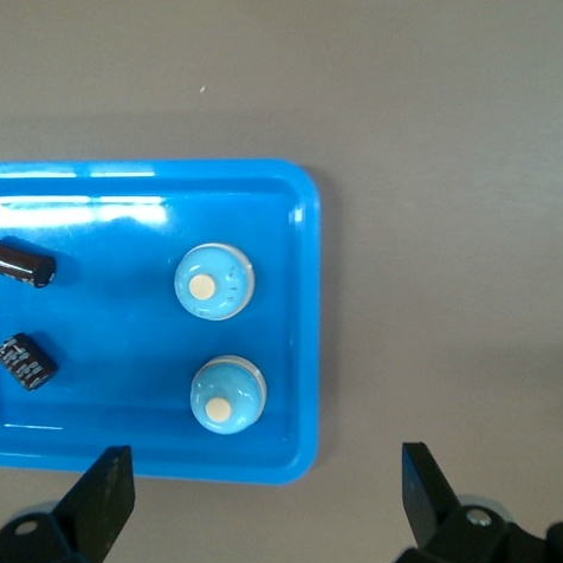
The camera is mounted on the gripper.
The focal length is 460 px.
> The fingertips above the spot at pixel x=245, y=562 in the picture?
Yes.
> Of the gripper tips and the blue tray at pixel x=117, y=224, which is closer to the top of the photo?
The blue tray at pixel x=117, y=224 is closer to the top edge than the gripper tips.
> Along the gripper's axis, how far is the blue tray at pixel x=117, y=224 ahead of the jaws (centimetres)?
Still 24.3 centimetres.
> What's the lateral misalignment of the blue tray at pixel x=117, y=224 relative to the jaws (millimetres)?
About 142 millimetres to the left.
